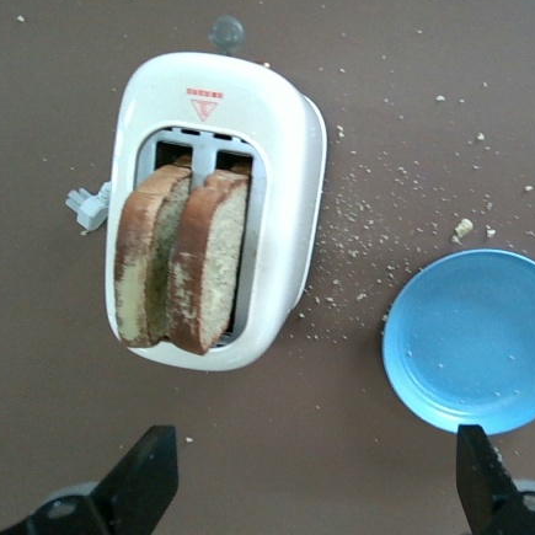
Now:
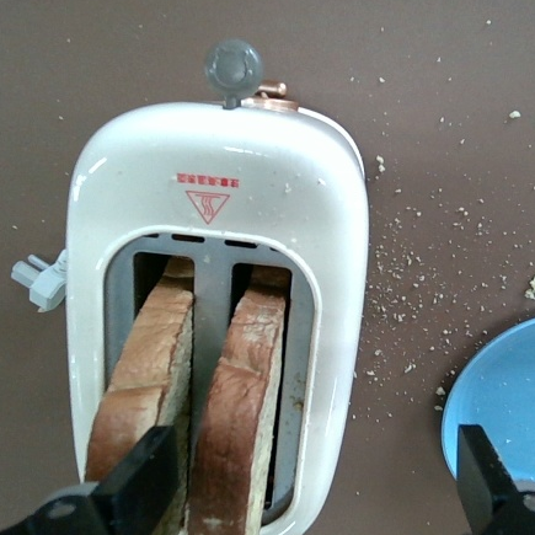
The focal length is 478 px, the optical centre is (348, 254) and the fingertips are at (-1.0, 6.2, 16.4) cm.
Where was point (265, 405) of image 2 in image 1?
[225, 208]
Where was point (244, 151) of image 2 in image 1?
[227, 76]
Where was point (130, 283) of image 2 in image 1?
[152, 161]
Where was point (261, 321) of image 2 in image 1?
[229, 175]
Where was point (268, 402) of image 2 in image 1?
[229, 213]
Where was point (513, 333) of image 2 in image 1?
[440, 264]
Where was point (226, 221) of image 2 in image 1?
[214, 120]
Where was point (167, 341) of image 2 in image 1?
[171, 179]
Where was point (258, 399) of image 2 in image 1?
[219, 196]
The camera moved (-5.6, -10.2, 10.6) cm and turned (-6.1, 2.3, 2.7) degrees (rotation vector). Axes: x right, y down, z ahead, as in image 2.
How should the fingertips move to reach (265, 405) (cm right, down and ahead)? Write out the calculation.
Same point in image 1: (225, 208)
Lens distortion: small
Without the rotation = (225, 208) rotated by (6.1, -2.3, -2.7) degrees = (199, 162)
Parallax in y = 162 - 405 = -243 px
Pixels from centre = 162 - 254 = -92 px
Depth = (focal length × move down - pixels from centre × move ahead) / parallax = (478 × (-10.2) - (-92) × 10.6) / (-243) = (-4875.6 - (-975.2)) / (-243) = -3900.4 / (-243) = 16.1 cm
Right of the camera = (x - centre x) × depth / focal length = (265 - 348) × 16.1 / 478 = -2.8 cm
Down from the camera = (y - centre y) × depth / focal length = (405 - 254) × 16.1 / 478 = 5.1 cm
Offset = (right, down, depth) - fingertips = (-2.8, 5.1, 16.1) - (-1.0, 6.2, 16.4) = (-1.8, -1.1, -0.3) cm
Would the fingertips close on that exact spot? maybe
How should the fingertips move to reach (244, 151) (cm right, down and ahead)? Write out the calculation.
Same point in image 1: (227, 76)
Lens distortion: small
Without the rotation = (227, 76) rotated by (6.1, -2.3, -2.7) degrees = (190, 20)
Parallax in y = 20 - 151 = -131 px
Pixels from centre = 20 - 254 = -234 px
Depth = (focal length × move down - pixels from centre × move ahead) / parallax = (478 × (-10.2) - (-234) × 10.6) / (-131) = (-4875.6 - (-2480.4)) / (-131) = -2395.2 / (-131) = 18.3 cm
Right of the camera = (x - centre x) × depth / focal length = (244 - 348) × 18.3 / 478 = -4.0 cm
Down from the camera = (y - centre y) × depth / focal length = (151 - 254) × 18.3 / 478 = -3.9 cm
Offset = (right, down, depth) - fingertips = (-4.0, -3.9, 18.3) - (-1.0, 6.2, 16.4) = (-3.0, -10.1, 1.9) cm
Would the fingertips close on that exact spot? no
